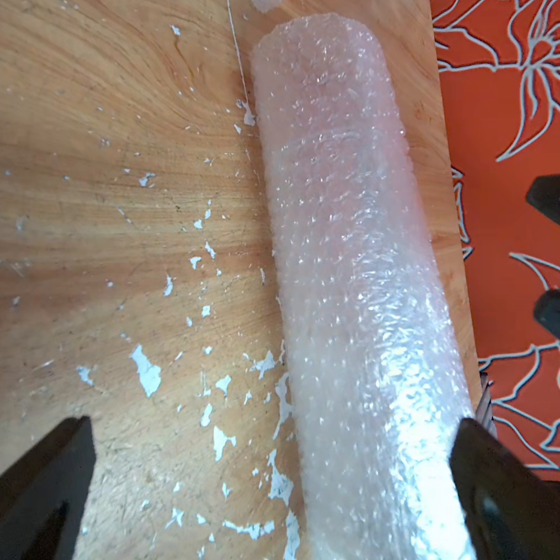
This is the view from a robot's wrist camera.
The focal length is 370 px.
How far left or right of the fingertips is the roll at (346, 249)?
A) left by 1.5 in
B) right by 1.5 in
B) right by 1.5 in
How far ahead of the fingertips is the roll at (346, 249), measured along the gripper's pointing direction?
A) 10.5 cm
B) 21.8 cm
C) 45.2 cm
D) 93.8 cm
A) 10.5 cm
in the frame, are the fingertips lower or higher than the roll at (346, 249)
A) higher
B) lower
B) lower
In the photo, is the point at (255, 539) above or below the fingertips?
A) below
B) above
A) below
